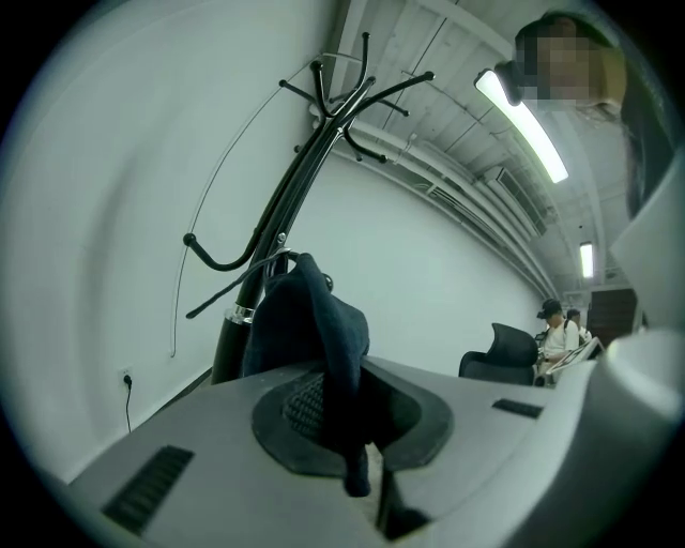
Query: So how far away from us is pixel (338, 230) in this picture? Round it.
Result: The camera is 1.5 m from pixel (338, 230).
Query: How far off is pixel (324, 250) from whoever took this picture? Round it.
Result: Estimated at 1.5 m.
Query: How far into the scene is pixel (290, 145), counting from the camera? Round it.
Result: Pixel (290, 145) sits about 1.2 m away.
